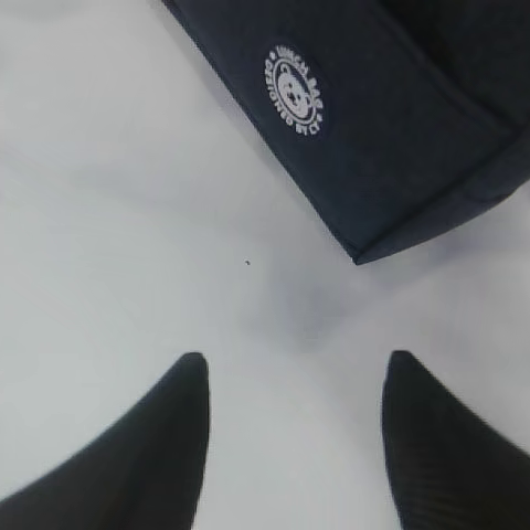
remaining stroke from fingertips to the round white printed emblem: 9.9 cm
